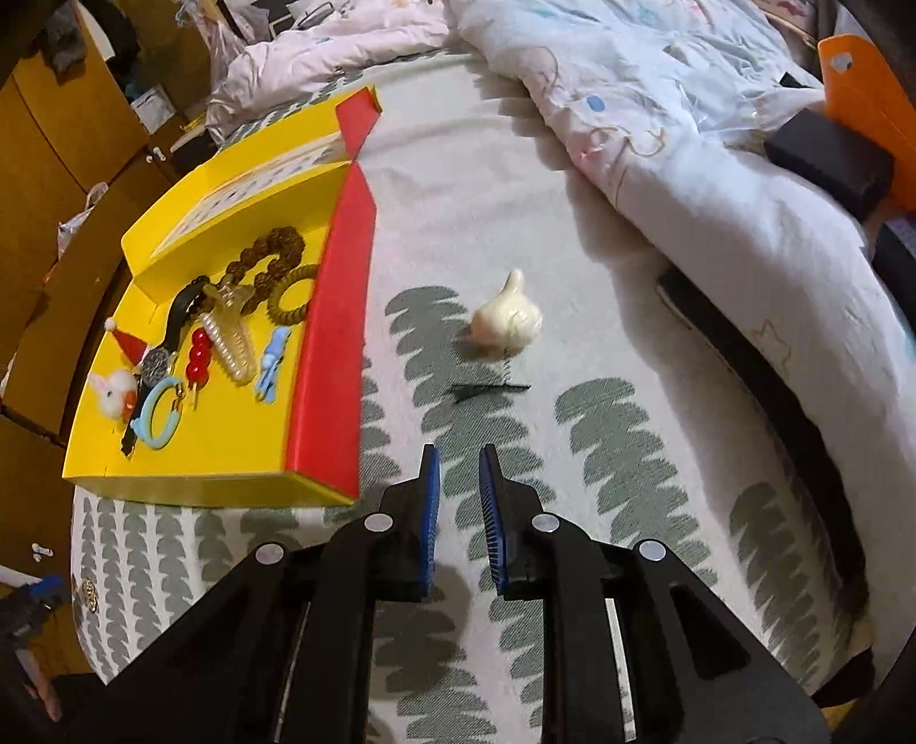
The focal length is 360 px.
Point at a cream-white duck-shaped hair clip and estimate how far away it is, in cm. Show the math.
Location: (507, 320)
Edges: (487, 302), (531, 341)
Span in the image = sqrt((531 - 487)^2 + (341 - 302)^2) = 59 px
Real span: about 3.0 cm
Distance = focal length * real span / span in the image = 360 * 3.0 / 59 = 18.3 cm
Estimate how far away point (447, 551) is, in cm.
15.3
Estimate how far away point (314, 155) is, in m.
0.324
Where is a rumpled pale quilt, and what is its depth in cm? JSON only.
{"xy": [658, 115], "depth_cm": 21.4}
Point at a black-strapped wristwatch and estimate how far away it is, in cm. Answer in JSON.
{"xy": [157, 363], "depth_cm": 24.5}
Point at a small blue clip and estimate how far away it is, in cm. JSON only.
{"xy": [272, 360], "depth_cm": 20.8}
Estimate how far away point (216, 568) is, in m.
0.171
